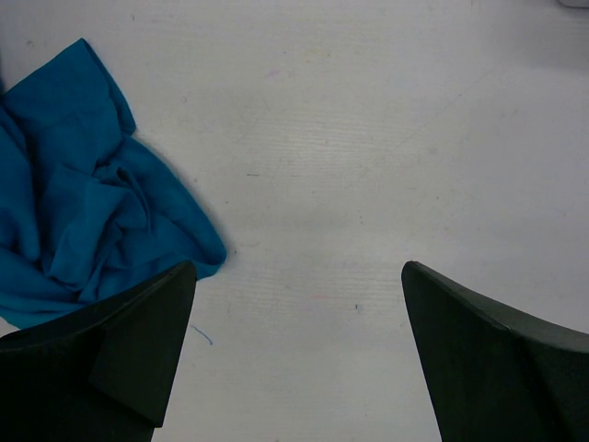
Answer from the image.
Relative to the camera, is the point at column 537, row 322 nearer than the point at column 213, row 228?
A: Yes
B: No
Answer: A
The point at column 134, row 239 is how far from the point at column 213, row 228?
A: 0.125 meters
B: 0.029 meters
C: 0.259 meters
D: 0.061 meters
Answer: D
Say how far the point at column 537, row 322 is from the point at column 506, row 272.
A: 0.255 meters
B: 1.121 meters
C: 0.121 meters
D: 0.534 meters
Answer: A
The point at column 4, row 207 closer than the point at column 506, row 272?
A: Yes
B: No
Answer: A
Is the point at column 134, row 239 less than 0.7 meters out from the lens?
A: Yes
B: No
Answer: A
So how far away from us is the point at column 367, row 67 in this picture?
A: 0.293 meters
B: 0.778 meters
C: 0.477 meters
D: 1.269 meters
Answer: A
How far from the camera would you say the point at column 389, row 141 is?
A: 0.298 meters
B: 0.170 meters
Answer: A
